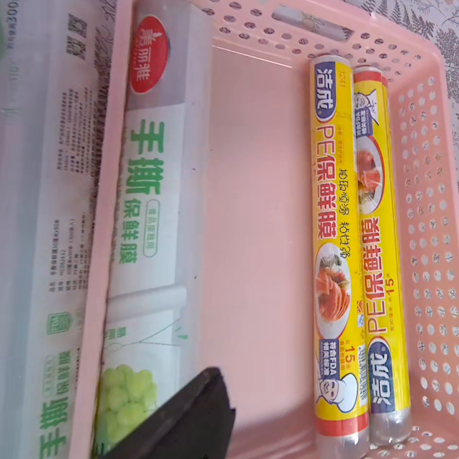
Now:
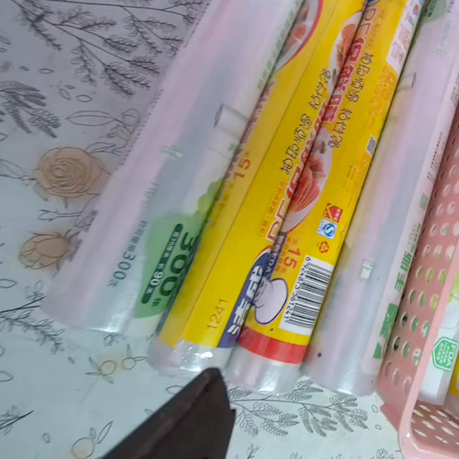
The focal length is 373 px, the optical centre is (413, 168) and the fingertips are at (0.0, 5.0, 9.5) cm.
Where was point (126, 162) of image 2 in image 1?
out of view
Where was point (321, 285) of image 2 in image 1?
out of view
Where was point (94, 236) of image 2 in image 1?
out of view
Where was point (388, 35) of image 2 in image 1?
out of view
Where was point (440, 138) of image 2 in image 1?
[58, 228]
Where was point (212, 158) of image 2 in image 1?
out of view
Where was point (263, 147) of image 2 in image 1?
out of view
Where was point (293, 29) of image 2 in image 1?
out of view
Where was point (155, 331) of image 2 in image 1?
out of view
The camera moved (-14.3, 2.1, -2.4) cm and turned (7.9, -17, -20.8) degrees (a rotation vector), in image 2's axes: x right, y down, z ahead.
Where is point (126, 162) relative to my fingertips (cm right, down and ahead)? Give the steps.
Same point in image 1: out of view, so can't triangulate
Estimated depth: about 18.2 cm
Right of the camera = (x - centre x) * depth / focal length = (126 - 413) * 18.2 / 373 = -14.0 cm
Down from the camera = (y - centre y) * depth / focal length = (162 - 168) * 18.2 / 373 = -0.3 cm
From the fingertips = (right, down, depth) - fingertips = (-14.0, -0.3, 18.2) - (0.0, 5.0, 9.5) = (-14.0, -5.3, 8.7) cm
Between the fingers? no
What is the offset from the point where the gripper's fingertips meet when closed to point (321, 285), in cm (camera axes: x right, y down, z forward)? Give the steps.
Same point in image 1: out of view, so can't triangulate
Estimated depth: about 22.1 cm
Right of the camera: about -5.5 cm
Down from the camera: about 6.4 cm
From the fingertips = (right, down, depth) - fingertips = (-5.5, 6.4, 22.1) - (0.0, 5.0, 9.5) = (-5.5, 1.4, 12.6) cm
Between the fingers? no
